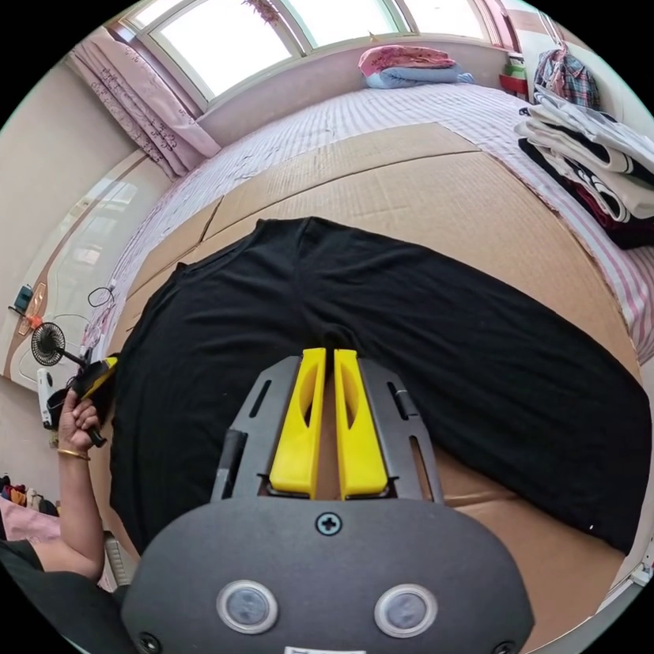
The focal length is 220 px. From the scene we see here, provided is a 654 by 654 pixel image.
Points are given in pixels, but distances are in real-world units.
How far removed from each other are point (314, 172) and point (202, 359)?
0.418 metres

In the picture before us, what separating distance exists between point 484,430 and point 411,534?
0.402 feet

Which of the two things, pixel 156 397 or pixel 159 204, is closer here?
pixel 156 397

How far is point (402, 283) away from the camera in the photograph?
0.652 ft

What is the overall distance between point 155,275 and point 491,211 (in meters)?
0.780

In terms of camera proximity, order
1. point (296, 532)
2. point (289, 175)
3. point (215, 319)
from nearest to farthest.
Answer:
point (296, 532)
point (215, 319)
point (289, 175)

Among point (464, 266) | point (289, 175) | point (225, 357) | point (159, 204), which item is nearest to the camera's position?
point (464, 266)

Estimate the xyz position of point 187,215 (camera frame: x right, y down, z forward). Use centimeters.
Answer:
(-56.3, -46.8, 75.2)

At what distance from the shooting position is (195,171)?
4.283ft

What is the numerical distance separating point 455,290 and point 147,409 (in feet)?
1.427

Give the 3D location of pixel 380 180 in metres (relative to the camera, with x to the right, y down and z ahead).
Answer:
(0.083, -0.233, 0.308)

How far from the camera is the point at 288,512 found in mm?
40

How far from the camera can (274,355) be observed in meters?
0.210

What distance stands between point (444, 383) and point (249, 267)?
0.938 ft

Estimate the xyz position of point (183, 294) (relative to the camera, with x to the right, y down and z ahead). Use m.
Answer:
(-0.265, -0.066, 0.365)

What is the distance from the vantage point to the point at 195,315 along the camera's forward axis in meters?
0.310

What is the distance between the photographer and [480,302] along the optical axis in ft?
0.529

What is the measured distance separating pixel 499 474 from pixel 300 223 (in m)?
0.352

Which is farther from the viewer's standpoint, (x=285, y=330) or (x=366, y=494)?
(x=285, y=330)

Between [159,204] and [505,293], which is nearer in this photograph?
[505,293]

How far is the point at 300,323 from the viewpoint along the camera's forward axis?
0.714 feet

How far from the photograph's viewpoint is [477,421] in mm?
122

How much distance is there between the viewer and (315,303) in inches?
8.81
